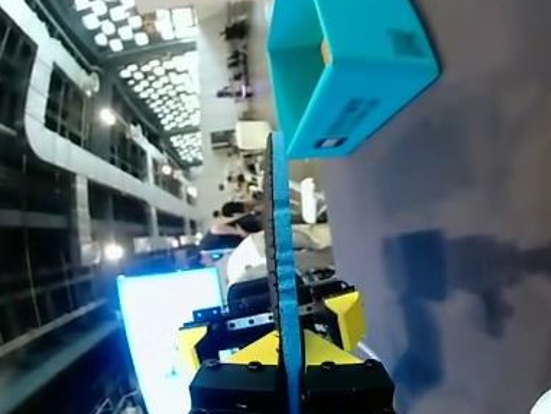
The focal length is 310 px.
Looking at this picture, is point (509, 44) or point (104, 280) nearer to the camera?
point (509, 44)

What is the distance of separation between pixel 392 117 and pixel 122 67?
864.6 centimetres

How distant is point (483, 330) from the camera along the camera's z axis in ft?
0.888

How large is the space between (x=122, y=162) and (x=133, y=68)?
102.64 inches

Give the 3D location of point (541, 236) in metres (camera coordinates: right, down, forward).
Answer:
(0.234, 0.023, 0.192)

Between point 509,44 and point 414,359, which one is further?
point 414,359

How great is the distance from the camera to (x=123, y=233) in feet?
23.920

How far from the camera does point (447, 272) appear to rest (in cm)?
34.5

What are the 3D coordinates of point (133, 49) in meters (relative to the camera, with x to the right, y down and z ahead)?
(-3.870, -4.248, 6.807)

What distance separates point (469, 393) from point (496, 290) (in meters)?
0.160

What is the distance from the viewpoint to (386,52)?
0.288m

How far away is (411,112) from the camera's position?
1.251ft

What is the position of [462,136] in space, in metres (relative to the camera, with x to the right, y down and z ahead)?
(0.208, -0.081, 0.289)

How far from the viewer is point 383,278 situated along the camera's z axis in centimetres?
54.3

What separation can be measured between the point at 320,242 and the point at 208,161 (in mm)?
5731

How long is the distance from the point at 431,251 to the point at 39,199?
664.8cm

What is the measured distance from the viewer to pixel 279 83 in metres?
0.662

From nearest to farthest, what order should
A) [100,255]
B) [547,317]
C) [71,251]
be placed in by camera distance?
[547,317] → [71,251] → [100,255]

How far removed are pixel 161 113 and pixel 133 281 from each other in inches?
292.12

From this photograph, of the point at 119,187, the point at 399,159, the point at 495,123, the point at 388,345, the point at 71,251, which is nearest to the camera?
the point at 495,123

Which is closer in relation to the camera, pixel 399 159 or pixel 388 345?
pixel 399 159

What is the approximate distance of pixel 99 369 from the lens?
5474mm

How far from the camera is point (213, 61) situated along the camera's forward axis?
7.134 meters
